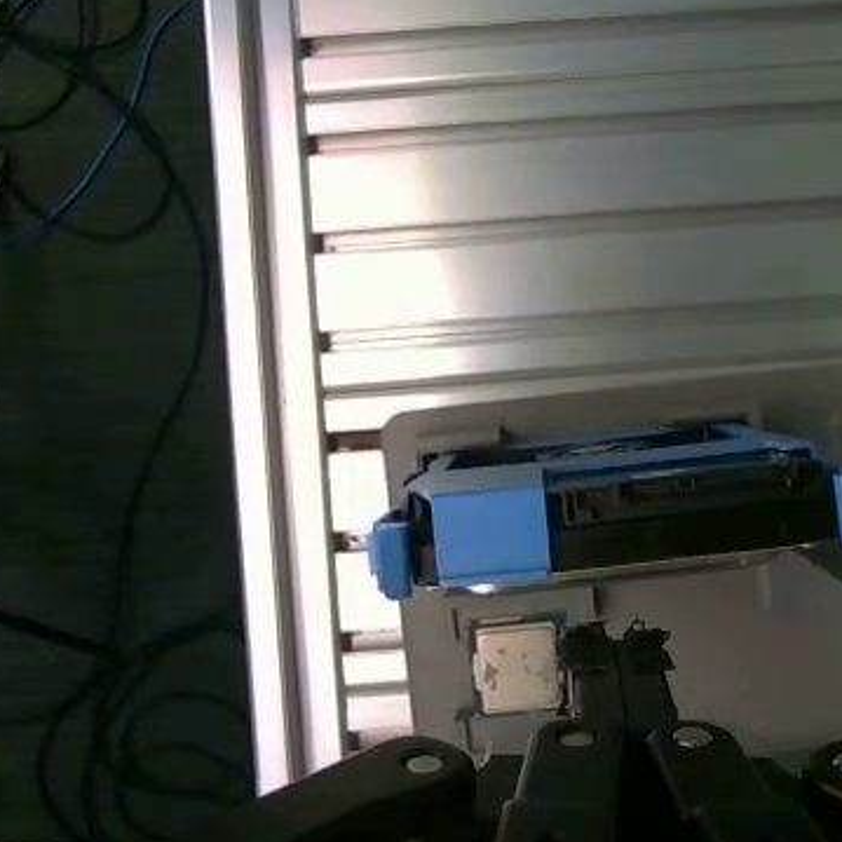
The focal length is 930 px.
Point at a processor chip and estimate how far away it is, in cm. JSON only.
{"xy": [517, 678], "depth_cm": 34.8}
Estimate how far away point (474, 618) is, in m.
0.351
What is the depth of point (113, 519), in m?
1.180
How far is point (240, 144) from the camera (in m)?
0.369
